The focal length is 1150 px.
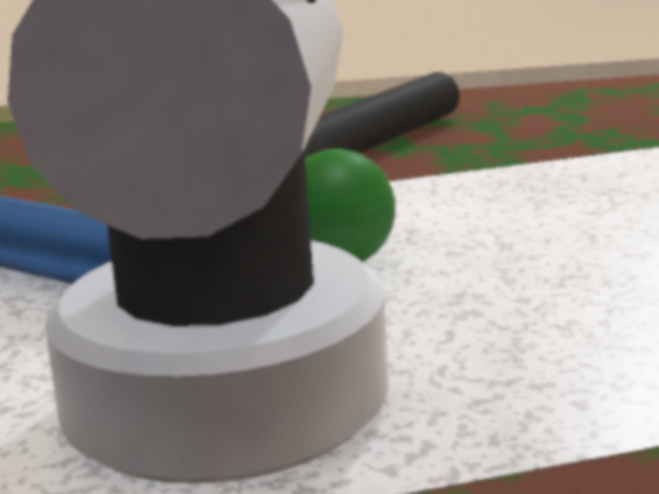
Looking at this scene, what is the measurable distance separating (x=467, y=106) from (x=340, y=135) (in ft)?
0.467

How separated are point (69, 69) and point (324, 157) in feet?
0.517

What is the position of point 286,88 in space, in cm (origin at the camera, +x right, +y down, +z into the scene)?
(-1.0, -3.5, 25.3)

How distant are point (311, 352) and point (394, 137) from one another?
31.0 cm

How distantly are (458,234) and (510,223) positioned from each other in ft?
0.077

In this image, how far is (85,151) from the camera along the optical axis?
0.263m

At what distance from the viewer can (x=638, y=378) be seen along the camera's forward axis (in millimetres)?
321

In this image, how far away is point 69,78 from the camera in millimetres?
257

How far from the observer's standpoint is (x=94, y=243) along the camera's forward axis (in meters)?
0.395

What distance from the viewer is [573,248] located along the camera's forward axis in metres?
0.421

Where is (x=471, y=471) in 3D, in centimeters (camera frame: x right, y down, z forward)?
(3.5, 5.4, 28.1)

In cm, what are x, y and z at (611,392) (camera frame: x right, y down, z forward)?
(7.7, 4.0, 31.4)

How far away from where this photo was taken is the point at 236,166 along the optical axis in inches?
10.23

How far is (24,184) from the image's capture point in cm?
55.3

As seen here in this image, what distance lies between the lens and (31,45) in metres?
0.255

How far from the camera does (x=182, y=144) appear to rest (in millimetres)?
260
